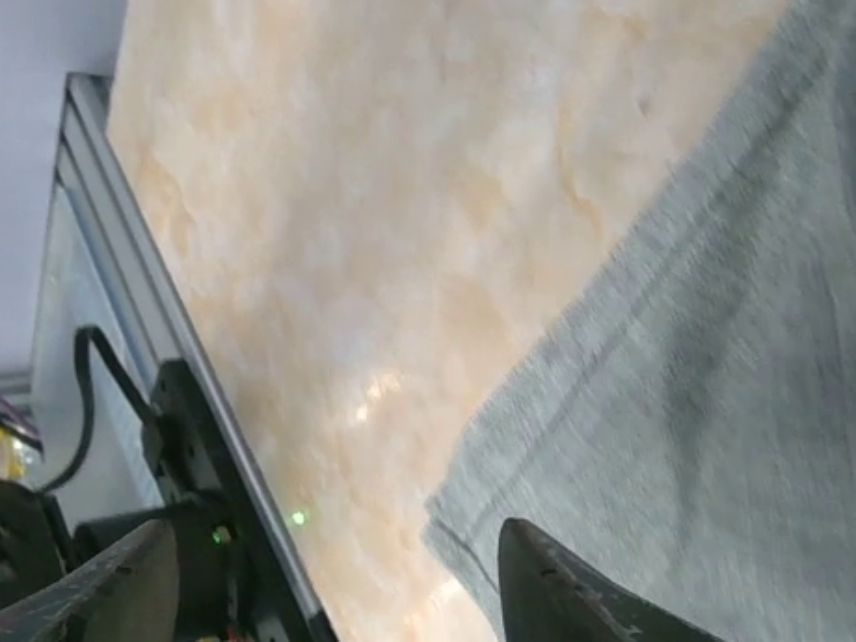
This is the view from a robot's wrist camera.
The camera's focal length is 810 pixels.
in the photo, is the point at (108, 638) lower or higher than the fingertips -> The point at (108, 638) is lower in the photo.
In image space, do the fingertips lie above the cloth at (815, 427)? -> No.
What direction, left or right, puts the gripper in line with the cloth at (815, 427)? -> That's right.
